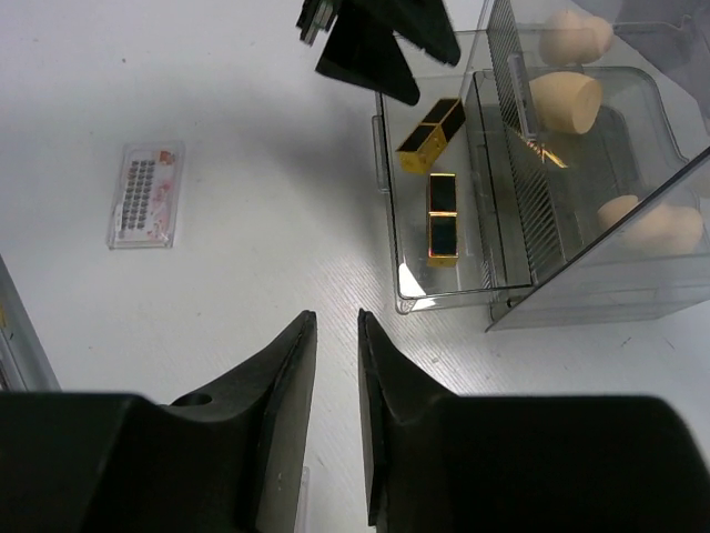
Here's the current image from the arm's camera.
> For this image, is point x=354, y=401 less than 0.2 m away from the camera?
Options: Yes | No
No
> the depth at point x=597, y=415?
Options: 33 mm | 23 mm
33 mm
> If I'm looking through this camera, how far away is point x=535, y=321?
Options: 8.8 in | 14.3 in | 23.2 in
14.3 in
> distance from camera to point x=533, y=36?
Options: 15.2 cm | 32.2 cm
32.2 cm
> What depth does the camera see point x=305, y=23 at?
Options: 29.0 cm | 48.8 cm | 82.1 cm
29.0 cm
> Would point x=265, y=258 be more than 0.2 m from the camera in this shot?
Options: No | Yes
Yes
